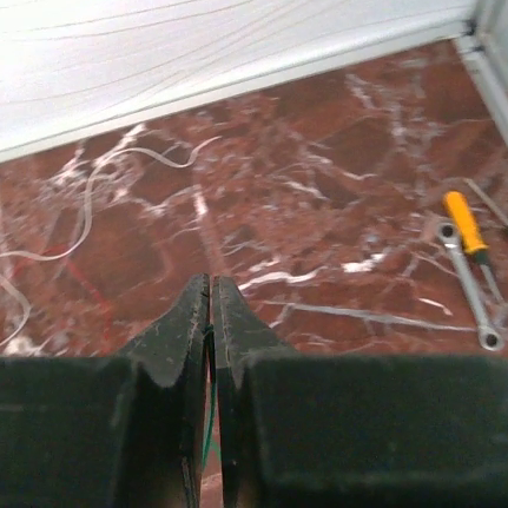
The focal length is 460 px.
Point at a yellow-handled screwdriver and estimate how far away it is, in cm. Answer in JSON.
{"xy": [475, 248], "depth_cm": 47.2}
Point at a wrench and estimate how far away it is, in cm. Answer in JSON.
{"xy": [490, 340], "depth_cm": 44.8}
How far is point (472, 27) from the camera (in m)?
0.605
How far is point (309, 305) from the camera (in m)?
0.507
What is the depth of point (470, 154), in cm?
53.1
